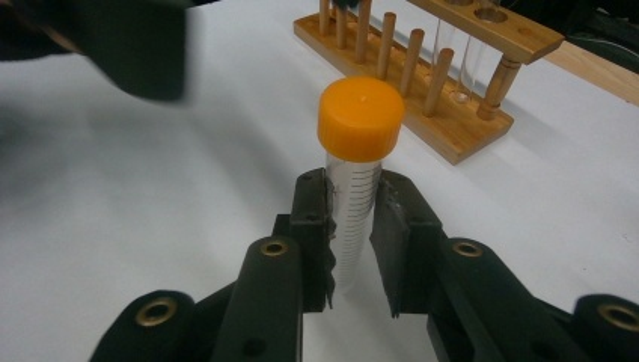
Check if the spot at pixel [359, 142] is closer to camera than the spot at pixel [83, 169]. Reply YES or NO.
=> YES
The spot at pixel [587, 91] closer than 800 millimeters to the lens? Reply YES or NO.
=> YES
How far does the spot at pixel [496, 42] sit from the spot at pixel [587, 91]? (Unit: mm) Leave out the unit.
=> 172
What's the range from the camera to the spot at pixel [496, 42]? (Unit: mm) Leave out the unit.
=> 215
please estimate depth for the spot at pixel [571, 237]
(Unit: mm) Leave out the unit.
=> 217
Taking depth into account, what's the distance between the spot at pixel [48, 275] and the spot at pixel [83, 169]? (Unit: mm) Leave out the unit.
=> 87
